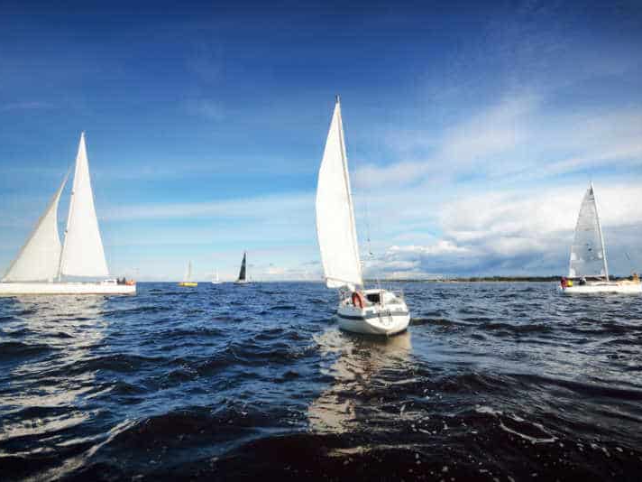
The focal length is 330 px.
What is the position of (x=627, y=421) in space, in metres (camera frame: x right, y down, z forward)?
(6.32, 3.73, 6.93)

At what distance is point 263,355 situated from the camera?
1349 cm

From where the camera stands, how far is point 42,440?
5.88 meters

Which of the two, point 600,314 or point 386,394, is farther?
point 600,314

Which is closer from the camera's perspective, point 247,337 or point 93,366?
point 93,366

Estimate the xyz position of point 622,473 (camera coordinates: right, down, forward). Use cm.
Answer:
(460, 355, 512)

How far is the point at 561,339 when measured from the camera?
16216mm

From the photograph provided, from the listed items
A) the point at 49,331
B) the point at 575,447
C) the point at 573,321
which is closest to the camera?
the point at 575,447

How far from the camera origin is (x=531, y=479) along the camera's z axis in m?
4.98

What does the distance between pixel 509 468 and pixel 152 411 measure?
708 cm

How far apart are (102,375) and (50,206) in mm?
40086

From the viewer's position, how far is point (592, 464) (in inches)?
210

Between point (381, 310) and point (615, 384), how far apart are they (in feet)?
28.7

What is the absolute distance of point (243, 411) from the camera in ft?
24.2

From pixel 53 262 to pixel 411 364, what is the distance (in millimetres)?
47110

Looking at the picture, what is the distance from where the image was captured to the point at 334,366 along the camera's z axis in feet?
38.9

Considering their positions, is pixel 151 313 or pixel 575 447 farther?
pixel 151 313

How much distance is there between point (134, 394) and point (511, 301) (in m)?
45.8

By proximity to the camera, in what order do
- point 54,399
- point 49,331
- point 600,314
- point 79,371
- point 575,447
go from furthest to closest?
point 600,314, point 49,331, point 79,371, point 54,399, point 575,447

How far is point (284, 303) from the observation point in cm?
4450

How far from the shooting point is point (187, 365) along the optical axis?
1149 cm

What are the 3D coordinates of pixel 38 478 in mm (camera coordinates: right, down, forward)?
(-4225, 3554, 4777)

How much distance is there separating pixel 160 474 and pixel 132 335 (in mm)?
14618
